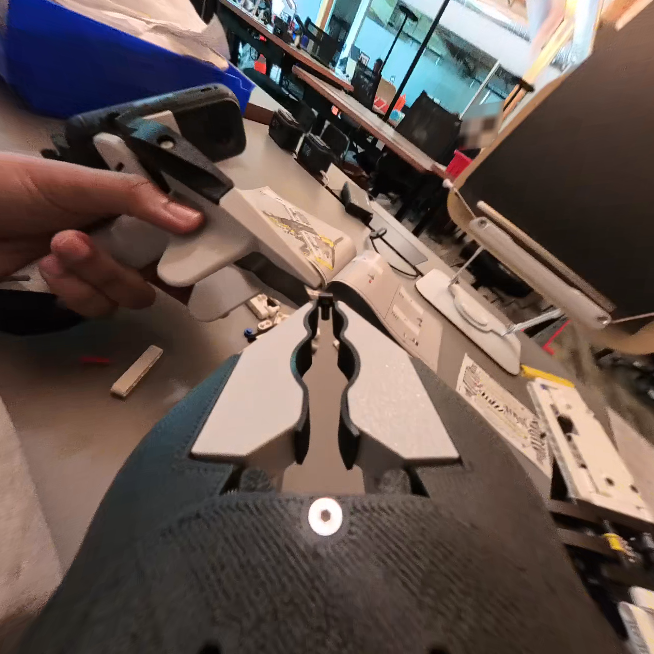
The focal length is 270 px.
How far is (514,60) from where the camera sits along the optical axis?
480.6 cm

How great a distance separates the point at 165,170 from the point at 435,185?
2.063 m

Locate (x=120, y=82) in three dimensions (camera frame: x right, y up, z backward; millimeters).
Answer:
(-244, 288, -323)

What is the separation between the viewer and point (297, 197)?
0.497 m

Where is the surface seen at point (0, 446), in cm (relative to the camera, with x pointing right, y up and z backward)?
(-11.5, -4.2, -9.6)

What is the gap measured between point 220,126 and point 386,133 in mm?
1963

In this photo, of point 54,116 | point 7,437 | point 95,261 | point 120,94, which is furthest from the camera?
point 120,94

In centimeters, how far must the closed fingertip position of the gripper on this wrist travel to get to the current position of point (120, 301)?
12.3

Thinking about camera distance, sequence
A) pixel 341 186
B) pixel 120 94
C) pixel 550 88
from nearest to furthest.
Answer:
pixel 120 94
pixel 550 88
pixel 341 186

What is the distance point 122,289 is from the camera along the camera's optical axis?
0.158m

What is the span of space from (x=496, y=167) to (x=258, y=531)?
487mm

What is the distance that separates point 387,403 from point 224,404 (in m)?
0.045

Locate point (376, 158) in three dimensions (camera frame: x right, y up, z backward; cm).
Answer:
(32.4, 110.0, -179.1)

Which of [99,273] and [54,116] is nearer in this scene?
[99,273]

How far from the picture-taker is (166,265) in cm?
13.5

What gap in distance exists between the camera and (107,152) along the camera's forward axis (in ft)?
0.500

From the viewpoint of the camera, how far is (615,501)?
0.182 m

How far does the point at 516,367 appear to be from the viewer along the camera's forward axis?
18.35 inches

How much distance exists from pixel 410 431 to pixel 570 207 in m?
0.446

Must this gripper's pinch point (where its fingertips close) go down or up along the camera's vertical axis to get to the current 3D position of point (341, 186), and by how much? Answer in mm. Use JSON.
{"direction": "up", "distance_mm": 329}

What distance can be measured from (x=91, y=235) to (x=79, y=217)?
0.048 feet

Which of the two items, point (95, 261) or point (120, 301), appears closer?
point (95, 261)

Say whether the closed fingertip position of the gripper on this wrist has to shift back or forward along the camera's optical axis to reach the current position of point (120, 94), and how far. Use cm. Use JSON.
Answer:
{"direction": "forward", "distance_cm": 18.0}

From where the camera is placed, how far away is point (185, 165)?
0.135m

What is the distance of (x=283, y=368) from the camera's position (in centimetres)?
8.9

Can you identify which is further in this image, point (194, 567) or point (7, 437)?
point (7, 437)

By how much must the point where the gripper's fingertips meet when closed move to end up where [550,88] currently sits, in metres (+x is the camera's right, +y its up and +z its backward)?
(0.295, 0.300, -0.209)
